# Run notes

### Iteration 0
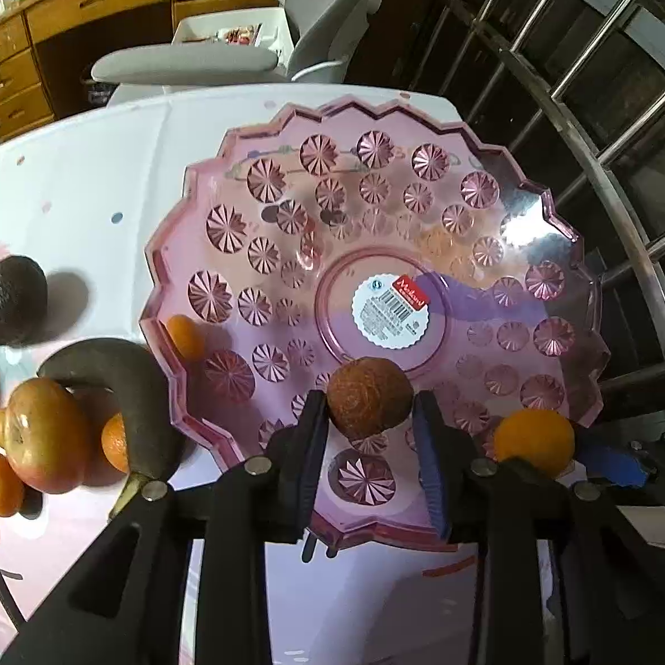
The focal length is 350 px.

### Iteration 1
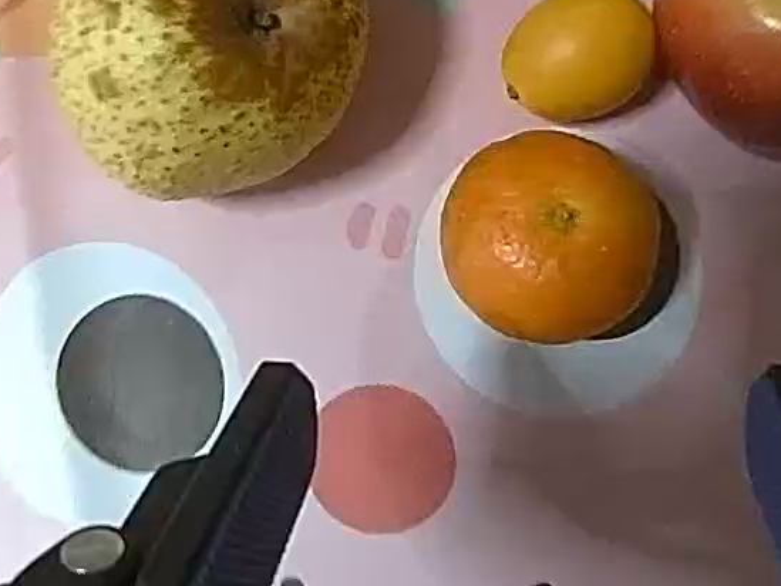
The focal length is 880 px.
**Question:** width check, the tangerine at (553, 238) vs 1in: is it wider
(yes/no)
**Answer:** Yes.


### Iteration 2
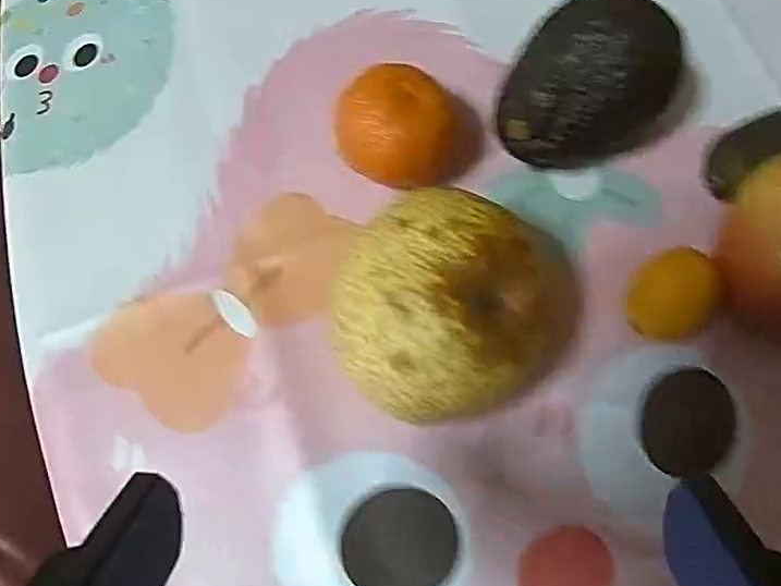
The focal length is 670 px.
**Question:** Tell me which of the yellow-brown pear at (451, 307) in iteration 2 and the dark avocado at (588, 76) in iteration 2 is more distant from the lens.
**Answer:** The dark avocado.

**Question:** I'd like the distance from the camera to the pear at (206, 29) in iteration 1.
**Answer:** 5.9in.

